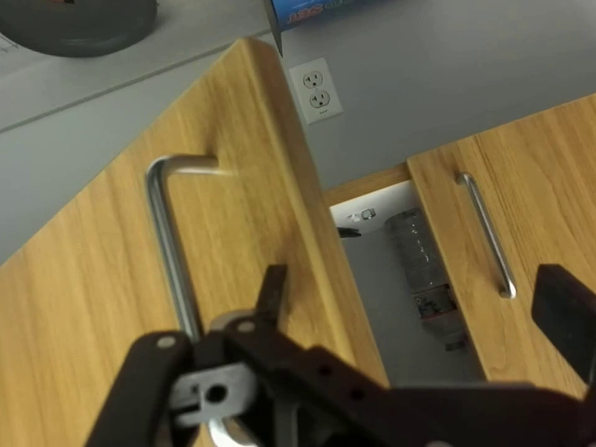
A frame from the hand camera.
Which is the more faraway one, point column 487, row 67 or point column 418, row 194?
Point column 487, row 67
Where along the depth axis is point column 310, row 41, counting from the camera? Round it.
83 cm
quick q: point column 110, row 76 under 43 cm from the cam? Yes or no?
No
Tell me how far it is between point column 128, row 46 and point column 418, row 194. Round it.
71 cm
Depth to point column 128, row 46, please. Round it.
88 cm
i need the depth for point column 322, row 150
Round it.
80 cm
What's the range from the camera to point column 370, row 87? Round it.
80 cm
